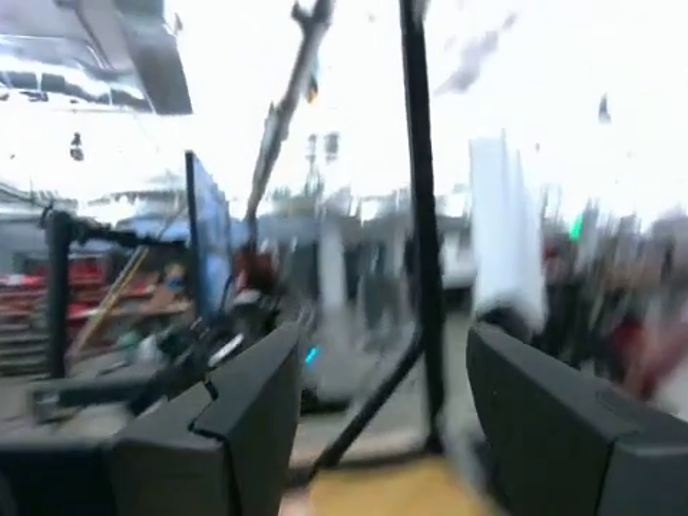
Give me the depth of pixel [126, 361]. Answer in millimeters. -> ~1446mm
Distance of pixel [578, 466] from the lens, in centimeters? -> ~6.4cm
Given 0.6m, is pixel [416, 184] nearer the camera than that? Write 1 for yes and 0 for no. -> 0
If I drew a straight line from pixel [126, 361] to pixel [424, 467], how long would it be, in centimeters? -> ~103.2cm
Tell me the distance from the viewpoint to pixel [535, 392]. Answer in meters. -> ~0.074m
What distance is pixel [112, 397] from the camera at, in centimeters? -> ~124.8cm
